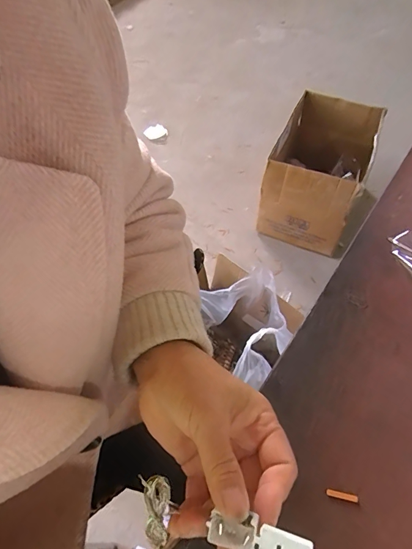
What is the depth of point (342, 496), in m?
0.279
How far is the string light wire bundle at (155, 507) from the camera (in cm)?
22.4
